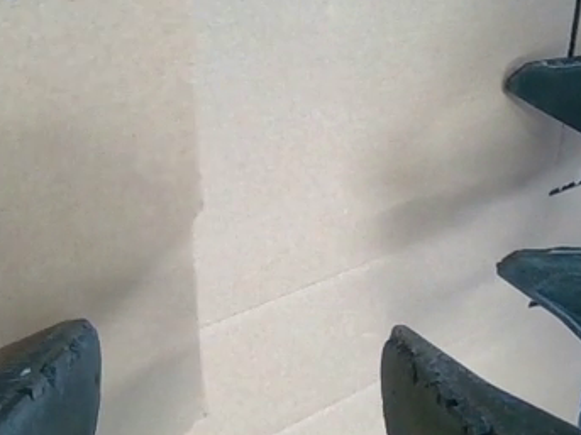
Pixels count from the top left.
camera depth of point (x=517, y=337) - 37.0 cm
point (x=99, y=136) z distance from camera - 17.9 cm
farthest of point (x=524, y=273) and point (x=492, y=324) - point (x=492, y=324)
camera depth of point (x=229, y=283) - 24.0 cm
